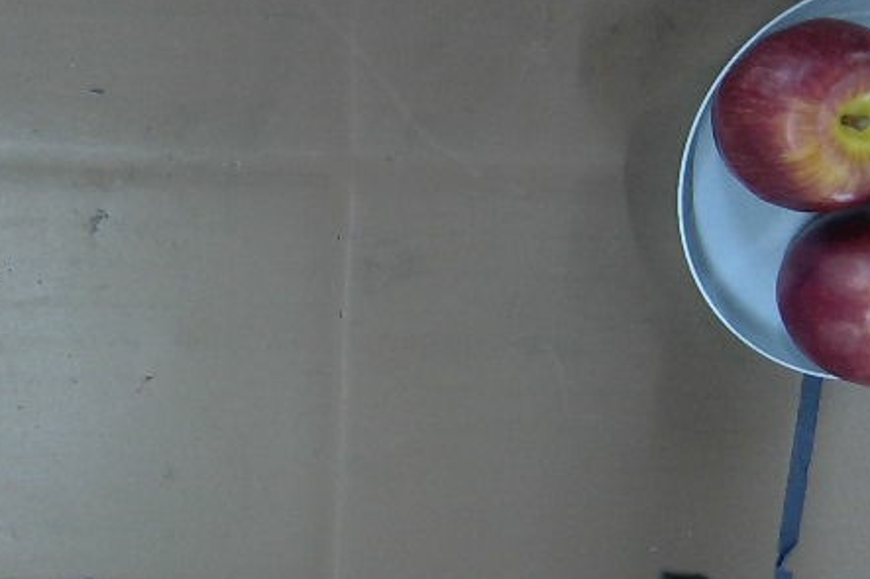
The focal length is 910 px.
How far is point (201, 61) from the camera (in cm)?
42.6
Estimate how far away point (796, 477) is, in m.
0.462
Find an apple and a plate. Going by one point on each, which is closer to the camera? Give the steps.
Apple: at (821, 108), depth ≈ 35.6 cm
Plate: at (735, 236), depth ≈ 42.8 cm
Depths: 35.6 < 42.8
Answer: apple
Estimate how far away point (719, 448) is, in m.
0.459
